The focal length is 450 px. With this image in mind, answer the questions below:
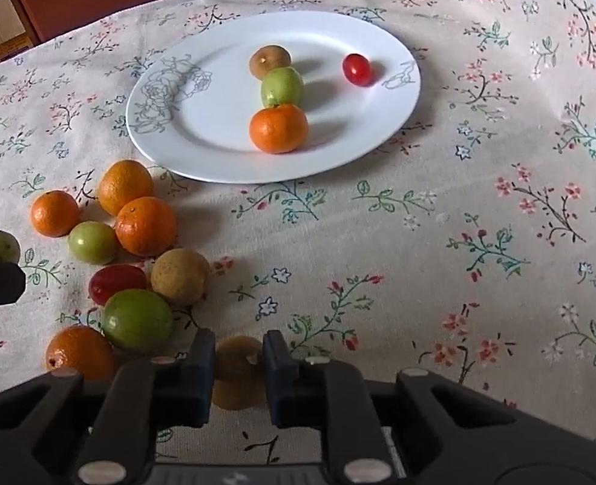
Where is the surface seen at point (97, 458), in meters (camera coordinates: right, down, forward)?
(-0.029, 0.033, 0.057)

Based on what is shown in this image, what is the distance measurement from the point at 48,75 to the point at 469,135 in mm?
389

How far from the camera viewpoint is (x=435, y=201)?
23.5 centimetres

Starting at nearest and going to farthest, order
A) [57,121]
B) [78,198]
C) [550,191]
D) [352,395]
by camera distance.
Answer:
[352,395]
[550,191]
[78,198]
[57,121]

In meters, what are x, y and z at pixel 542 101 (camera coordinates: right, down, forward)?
(0.179, -0.098, 0.278)

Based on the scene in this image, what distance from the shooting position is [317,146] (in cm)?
25.7

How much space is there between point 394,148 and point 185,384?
7.94 inches

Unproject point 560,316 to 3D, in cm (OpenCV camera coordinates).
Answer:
(12.5, 3.5, 18.5)

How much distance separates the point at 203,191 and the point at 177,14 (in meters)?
0.245

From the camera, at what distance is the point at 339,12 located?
1.175ft

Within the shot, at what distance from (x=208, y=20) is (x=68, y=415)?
1.286ft

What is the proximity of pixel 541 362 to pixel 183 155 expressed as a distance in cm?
22.4

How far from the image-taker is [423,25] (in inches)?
13.31

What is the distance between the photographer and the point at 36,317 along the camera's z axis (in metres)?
0.217

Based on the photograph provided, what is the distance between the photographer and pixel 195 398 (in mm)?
92

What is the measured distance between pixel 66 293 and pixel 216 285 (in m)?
0.087

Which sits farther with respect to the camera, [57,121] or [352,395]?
[57,121]

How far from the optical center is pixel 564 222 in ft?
0.713

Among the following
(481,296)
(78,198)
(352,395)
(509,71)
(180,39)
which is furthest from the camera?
(180,39)

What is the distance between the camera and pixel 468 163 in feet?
0.812

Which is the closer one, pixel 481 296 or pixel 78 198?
pixel 481 296

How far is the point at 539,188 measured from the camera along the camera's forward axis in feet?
0.766

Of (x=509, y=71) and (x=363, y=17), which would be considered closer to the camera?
(x=509, y=71)
